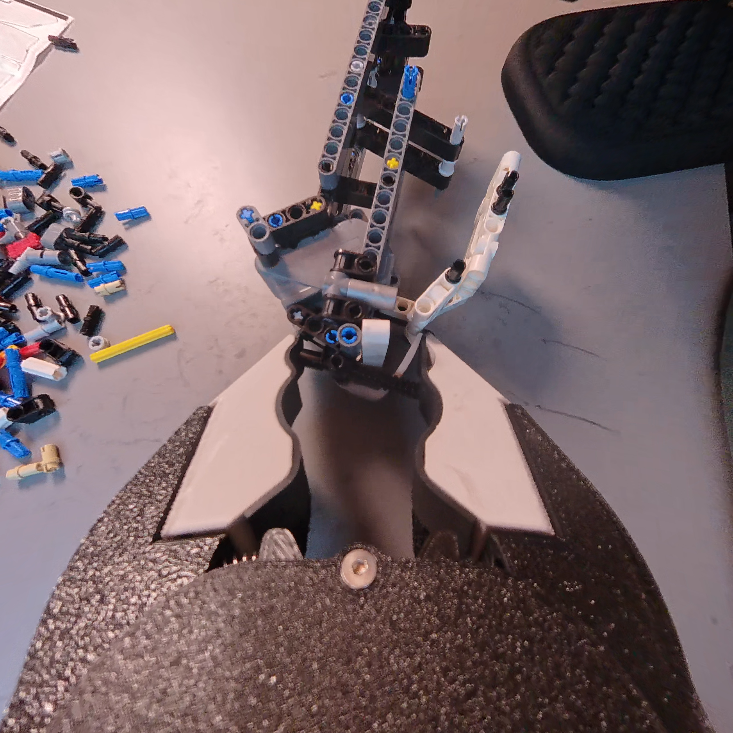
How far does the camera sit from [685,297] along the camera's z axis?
0.582 feet

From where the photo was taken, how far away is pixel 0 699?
0.390ft

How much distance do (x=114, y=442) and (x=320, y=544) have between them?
0.351ft

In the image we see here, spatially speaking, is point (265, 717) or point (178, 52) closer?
point (265, 717)

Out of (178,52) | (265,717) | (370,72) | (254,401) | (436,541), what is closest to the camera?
(265,717)

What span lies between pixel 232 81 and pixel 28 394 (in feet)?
0.743

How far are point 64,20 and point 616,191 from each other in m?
0.392

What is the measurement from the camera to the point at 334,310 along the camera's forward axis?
110 mm

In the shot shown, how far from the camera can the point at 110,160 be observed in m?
0.193

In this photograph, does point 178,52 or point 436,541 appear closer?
point 436,541

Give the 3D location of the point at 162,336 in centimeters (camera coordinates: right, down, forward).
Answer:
(-10.5, -1.5, 16.2)

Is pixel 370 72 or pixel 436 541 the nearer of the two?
pixel 436 541

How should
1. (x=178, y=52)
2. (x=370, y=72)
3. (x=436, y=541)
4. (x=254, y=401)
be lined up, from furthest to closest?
(x=178, y=52)
(x=370, y=72)
(x=254, y=401)
(x=436, y=541)

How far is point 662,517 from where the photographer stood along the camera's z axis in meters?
0.144

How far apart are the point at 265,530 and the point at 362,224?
10.6 centimetres

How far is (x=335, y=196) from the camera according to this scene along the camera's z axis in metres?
0.122

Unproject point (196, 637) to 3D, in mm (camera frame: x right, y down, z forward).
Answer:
(-24, 38, 44)

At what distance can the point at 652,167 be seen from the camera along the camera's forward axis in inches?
7.65

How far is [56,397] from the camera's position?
152 millimetres

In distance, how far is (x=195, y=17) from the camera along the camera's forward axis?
230 mm

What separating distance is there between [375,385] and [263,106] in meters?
0.212

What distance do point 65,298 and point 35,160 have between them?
98mm

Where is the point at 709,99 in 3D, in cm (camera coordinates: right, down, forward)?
(20.8, -16.2, 19.3)
